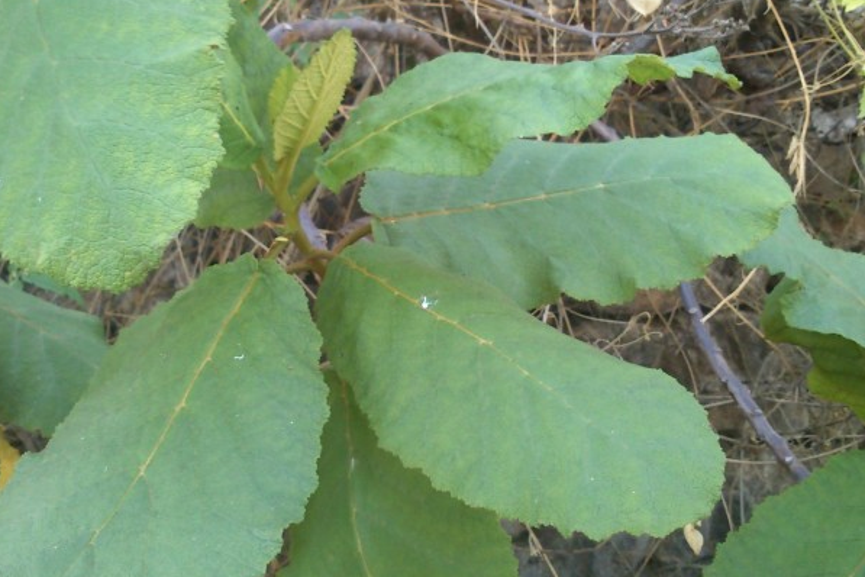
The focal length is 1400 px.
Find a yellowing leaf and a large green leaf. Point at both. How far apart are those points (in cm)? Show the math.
Yellowing leaf: pixel (315, 96), depth ≈ 70.3 cm
Large green leaf: pixel (586, 215), depth ≈ 74.6 cm
Difference in the image plane ≈ 15.3 cm
Depth difference = 74.6 − 70.3 = 4.3 cm
Distance = √(difference in the image plane² + depth difference²) = √(15.3² + 4.3²) = 15.9 cm
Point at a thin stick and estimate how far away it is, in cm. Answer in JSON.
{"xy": [729, 371], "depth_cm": 92.4}
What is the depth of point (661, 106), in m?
1.223
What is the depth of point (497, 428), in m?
0.632
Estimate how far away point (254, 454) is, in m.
0.629
